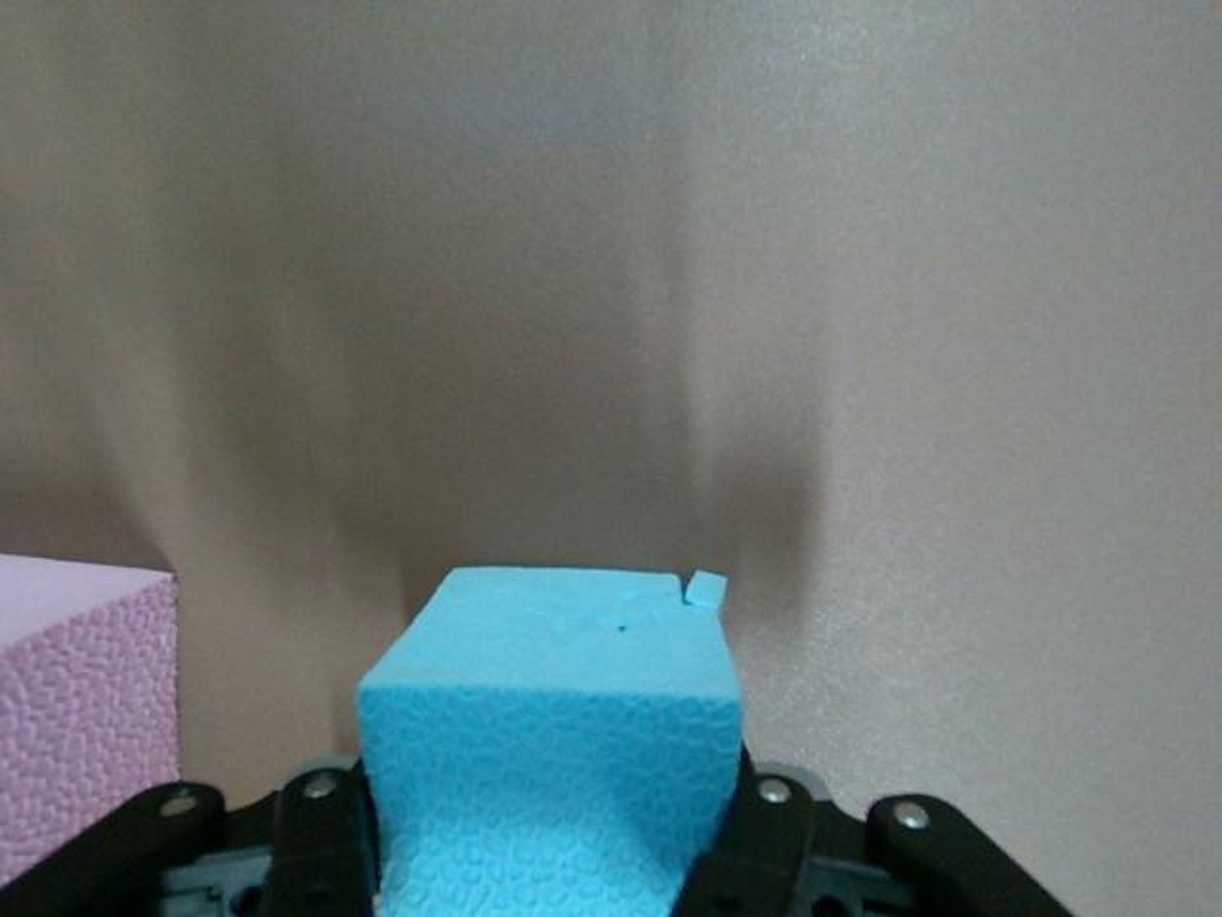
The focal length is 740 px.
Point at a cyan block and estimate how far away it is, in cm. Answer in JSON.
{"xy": [548, 717], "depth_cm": 10.6}
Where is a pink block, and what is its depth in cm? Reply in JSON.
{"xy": [86, 631], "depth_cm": 15.2}
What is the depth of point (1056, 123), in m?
0.147
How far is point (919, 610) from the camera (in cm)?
16.4
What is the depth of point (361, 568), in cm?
17.4
